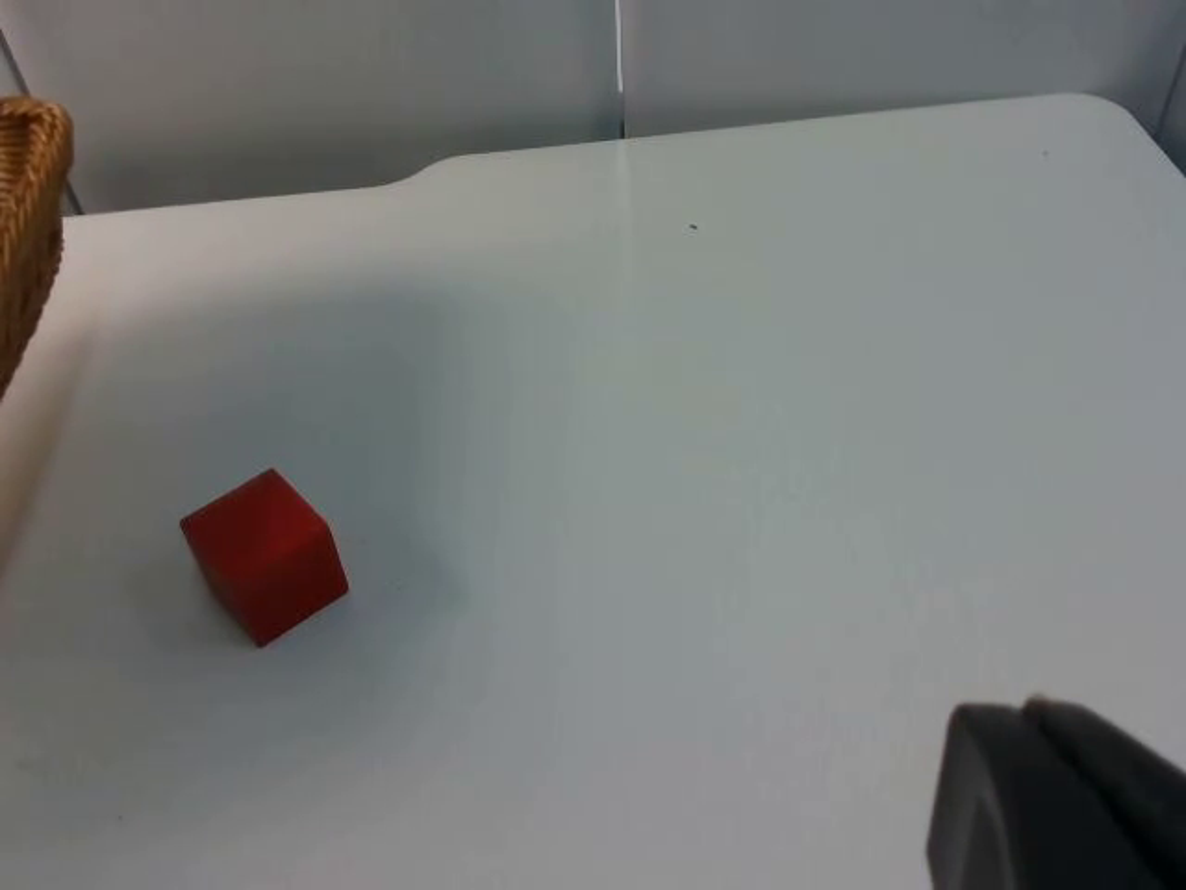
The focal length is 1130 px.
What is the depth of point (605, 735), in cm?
48.0
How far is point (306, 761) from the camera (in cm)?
48.0
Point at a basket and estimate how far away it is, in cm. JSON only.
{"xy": [34, 128], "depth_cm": 55.4}
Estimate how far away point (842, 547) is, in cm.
54.2
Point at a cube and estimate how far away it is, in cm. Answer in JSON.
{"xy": [265, 551], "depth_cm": 49.7}
